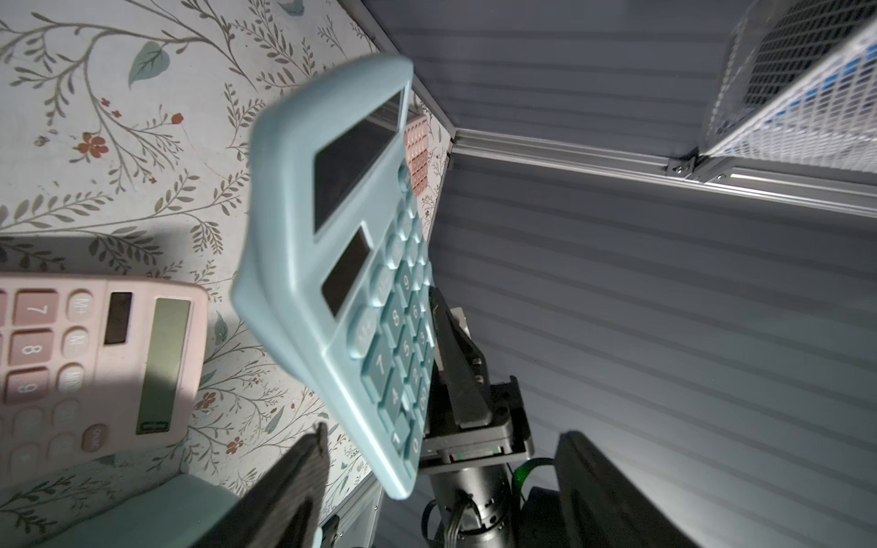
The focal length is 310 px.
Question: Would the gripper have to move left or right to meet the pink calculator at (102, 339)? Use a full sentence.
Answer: To bring the tool in line with the pink calculator at (102, 339), nudge it left.

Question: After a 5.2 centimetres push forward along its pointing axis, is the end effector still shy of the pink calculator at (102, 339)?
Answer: Yes.

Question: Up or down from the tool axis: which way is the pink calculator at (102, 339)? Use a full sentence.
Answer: For pointing at the pink calculator at (102, 339), the required vertical shift in the end effector's frame is down.

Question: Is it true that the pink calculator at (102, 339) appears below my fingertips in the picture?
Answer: No.

